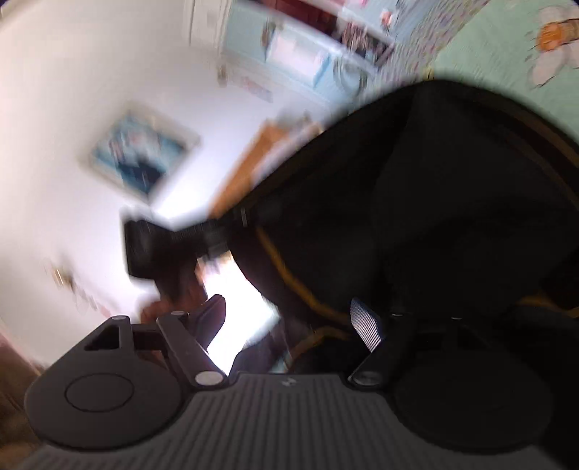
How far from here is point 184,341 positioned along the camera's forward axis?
6.9 centimetres

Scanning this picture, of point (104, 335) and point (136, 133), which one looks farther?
point (136, 133)

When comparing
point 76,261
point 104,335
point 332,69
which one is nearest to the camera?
point 104,335

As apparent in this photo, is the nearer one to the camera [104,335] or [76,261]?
[104,335]

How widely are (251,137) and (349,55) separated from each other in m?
1.146

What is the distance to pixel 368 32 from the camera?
5.325ft

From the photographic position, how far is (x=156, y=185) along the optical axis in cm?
188.1

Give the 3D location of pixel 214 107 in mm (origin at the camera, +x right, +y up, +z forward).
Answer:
(-708, 1195, 2214)

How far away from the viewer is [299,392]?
0.052 meters

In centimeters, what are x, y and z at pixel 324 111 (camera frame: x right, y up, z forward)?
(34.2, 130.7, 258.1)

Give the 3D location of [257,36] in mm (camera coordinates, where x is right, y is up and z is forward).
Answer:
(-320, 1893, 2019)

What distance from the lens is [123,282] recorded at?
1.649 meters

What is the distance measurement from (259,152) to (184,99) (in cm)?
96.1

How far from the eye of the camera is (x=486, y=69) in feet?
0.866

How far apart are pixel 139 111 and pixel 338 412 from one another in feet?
8.693

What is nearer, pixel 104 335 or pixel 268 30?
pixel 104 335

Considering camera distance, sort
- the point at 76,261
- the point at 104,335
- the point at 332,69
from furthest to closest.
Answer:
the point at 332,69 → the point at 76,261 → the point at 104,335

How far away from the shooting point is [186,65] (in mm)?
2249

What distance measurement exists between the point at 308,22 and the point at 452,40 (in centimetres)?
194.4

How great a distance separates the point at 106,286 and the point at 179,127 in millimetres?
1436

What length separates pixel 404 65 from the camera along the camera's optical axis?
2.628 feet

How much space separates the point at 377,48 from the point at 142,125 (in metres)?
2.102

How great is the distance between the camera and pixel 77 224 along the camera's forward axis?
160.6 cm
